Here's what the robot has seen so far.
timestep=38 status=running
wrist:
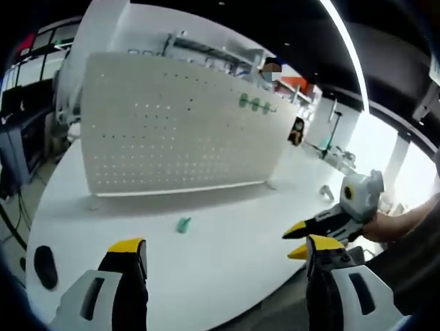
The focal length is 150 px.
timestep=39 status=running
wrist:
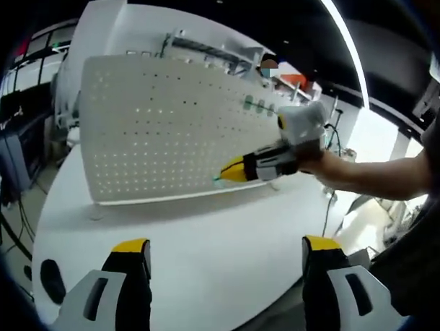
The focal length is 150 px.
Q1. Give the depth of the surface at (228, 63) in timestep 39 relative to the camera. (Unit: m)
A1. 2.602m.

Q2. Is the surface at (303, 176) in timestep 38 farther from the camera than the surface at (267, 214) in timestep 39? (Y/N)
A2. Y.

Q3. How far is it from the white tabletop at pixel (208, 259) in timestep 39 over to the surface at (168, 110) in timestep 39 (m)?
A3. 0.344m.

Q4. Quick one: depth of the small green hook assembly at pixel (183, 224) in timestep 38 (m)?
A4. 0.353m.

